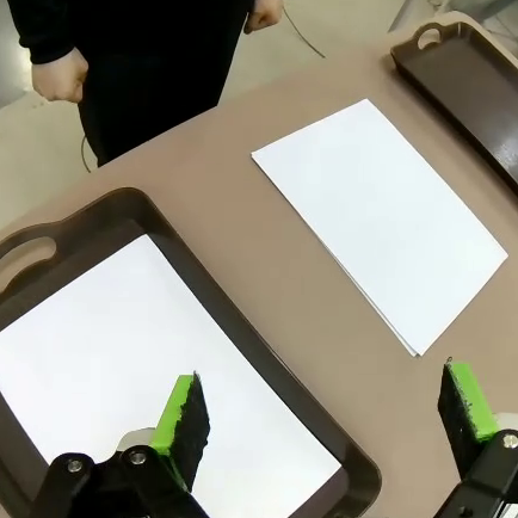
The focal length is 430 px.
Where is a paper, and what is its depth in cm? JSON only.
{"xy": [411, 245], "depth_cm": 50.6}
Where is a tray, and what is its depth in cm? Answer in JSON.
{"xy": [493, 105], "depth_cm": 67.6}
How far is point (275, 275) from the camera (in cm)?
44.0
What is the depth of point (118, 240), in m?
0.40
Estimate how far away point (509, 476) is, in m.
0.08
